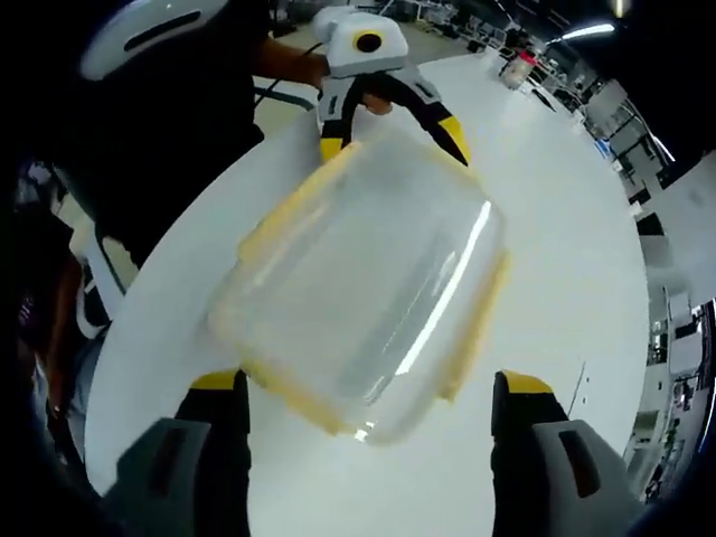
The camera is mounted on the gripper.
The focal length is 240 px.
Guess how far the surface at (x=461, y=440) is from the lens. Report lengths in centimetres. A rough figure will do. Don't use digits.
Eighteen centimetres.
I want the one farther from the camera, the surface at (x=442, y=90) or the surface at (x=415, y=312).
The surface at (x=442, y=90).
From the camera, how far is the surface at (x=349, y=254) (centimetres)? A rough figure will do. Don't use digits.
Twenty-one centimetres.
